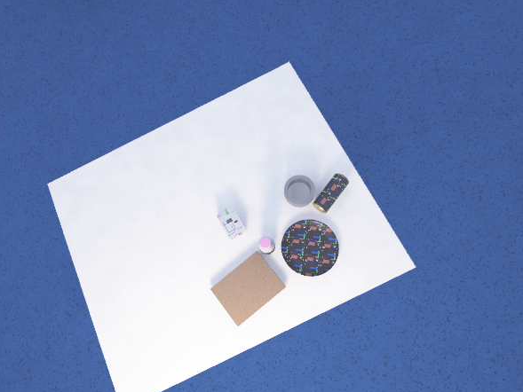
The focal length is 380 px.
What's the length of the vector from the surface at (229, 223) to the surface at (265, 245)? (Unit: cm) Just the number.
18.5
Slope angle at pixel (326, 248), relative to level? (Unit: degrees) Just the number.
2
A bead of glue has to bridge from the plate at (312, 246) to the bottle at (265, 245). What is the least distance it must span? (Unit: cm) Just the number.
1.9
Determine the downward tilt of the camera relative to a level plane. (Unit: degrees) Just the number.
77
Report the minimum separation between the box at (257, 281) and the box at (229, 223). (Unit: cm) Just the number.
7.7
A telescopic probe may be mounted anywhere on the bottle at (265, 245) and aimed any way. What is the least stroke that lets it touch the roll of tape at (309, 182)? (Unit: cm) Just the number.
13.8
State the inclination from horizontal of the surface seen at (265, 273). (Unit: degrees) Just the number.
0
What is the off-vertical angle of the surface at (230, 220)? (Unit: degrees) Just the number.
90
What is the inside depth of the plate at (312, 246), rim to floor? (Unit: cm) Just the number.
1.3
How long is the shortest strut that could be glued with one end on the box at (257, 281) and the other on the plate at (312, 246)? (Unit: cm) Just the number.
4.8
